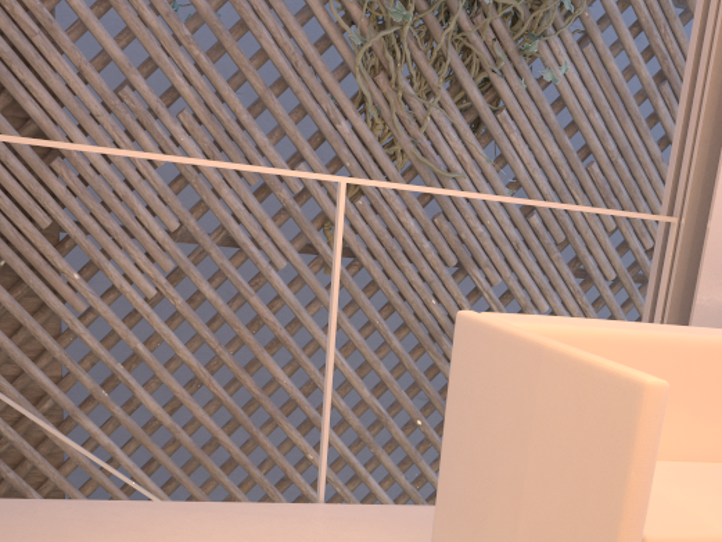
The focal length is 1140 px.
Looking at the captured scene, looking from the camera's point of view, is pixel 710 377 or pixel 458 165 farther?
pixel 458 165

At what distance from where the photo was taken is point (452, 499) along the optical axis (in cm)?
146

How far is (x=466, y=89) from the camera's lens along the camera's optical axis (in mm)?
3447

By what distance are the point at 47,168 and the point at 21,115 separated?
0.15m

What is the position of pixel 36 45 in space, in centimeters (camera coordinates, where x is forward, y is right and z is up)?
(302, -74, 47)

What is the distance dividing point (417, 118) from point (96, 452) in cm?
203

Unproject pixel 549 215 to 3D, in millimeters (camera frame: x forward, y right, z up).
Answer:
(3579, 554, 151)

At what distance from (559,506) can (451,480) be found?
0.31 meters

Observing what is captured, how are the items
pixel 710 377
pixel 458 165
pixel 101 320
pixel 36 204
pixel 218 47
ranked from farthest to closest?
pixel 101 320
pixel 458 165
pixel 218 47
pixel 36 204
pixel 710 377

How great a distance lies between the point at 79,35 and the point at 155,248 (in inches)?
19.3

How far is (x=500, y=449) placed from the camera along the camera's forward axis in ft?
4.36

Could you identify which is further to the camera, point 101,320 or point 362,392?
point 101,320

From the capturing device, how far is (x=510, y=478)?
1295 mm

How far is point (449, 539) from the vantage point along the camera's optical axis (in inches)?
57.5

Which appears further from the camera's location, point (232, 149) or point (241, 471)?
point (241, 471)

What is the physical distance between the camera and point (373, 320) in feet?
11.2

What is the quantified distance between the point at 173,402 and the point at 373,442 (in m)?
0.59

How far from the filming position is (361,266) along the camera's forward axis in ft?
11.3

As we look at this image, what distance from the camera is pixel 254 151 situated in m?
3.23

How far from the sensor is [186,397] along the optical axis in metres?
3.21

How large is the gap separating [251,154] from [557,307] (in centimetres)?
103

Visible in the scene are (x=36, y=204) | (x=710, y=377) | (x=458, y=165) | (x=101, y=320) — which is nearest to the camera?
(x=710, y=377)

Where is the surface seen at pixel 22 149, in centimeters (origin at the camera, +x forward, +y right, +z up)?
(302, -79, 25)
